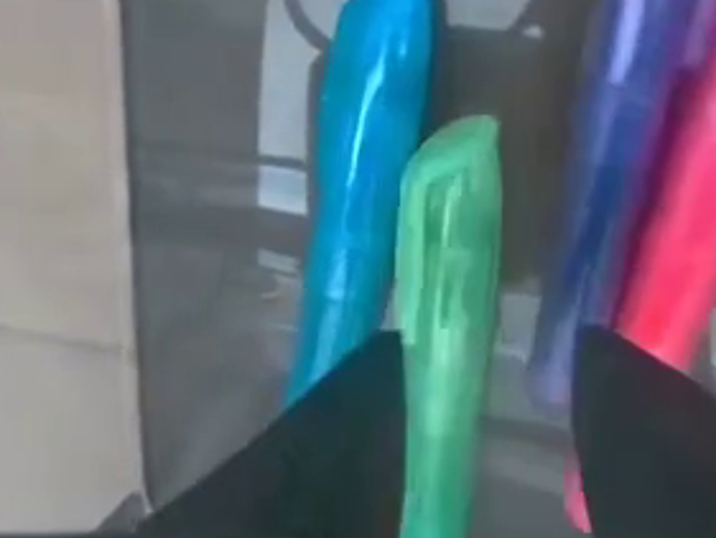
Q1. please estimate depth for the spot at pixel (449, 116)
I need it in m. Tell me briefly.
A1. The z-distance from the camera to the spot at pixel (449, 116) is 0.127 metres.

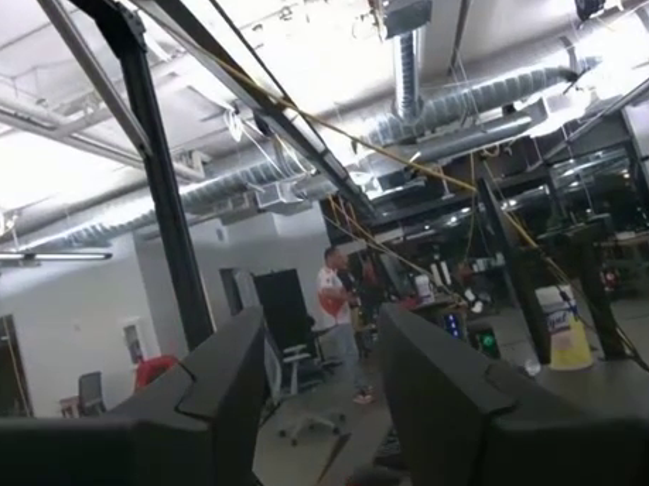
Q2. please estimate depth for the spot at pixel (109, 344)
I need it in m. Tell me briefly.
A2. The z-distance from the camera to the spot at pixel (109, 344) is 5.137 metres.

